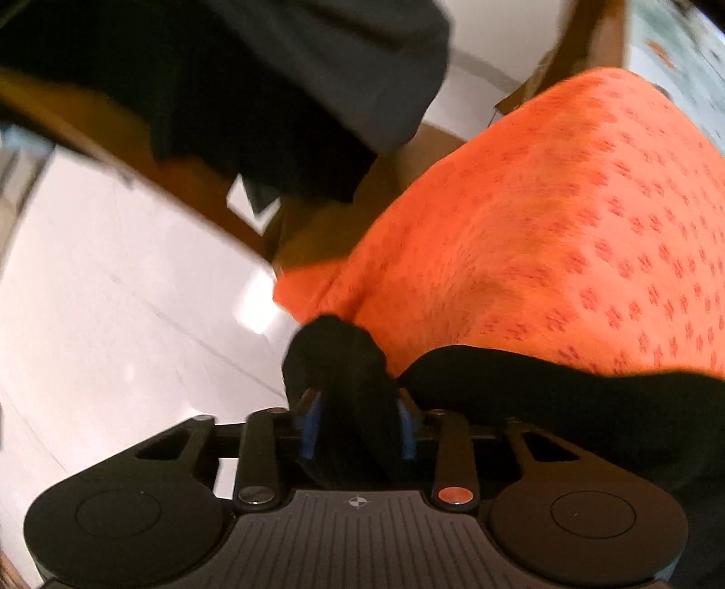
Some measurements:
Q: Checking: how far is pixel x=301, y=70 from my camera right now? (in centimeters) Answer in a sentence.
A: The distance from the camera to pixel x=301, y=70 is 19.8 cm.
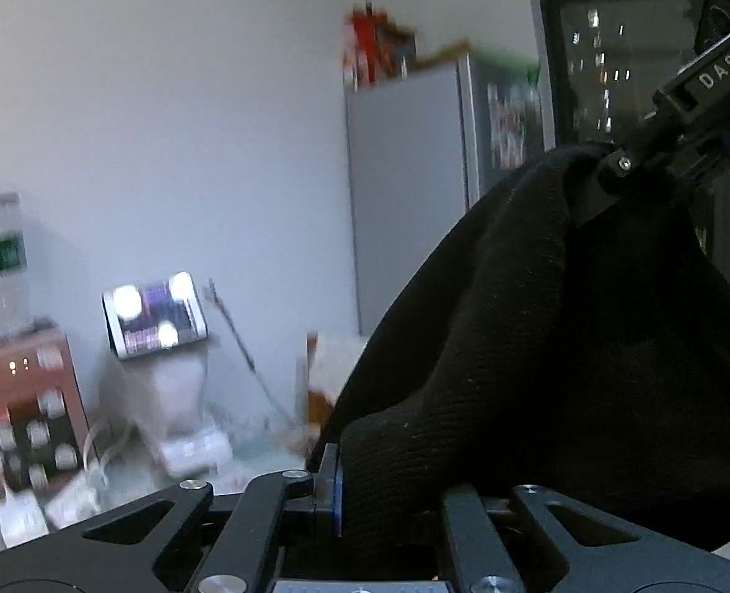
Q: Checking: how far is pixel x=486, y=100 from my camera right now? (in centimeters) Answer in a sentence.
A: The distance from the camera to pixel x=486, y=100 is 126.0 cm.
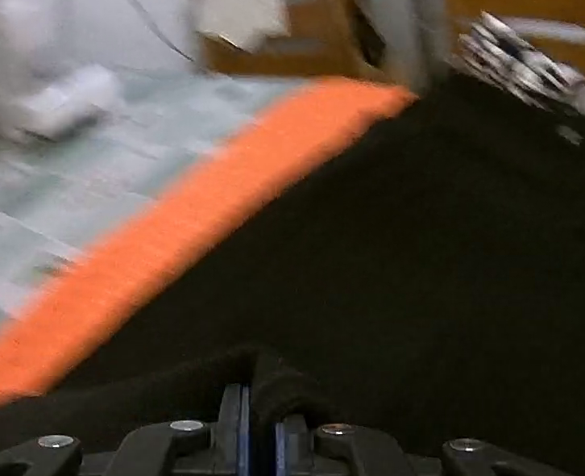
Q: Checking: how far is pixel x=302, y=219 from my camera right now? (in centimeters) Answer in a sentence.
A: The distance from the camera to pixel x=302, y=219 is 47.4 cm.
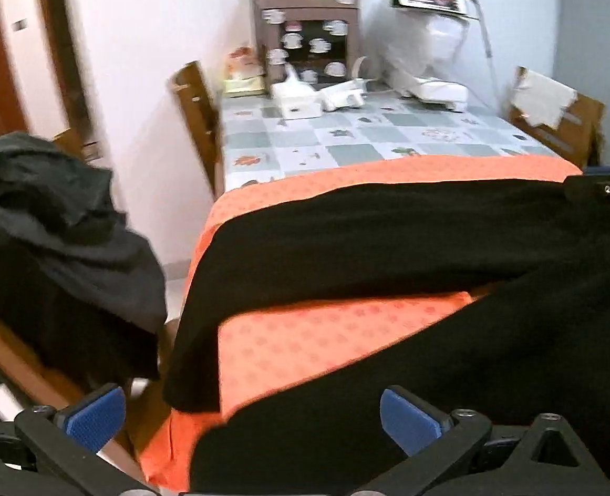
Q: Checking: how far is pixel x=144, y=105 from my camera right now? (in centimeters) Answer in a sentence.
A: The distance from the camera to pixel x=144, y=105 is 117.5 cm.
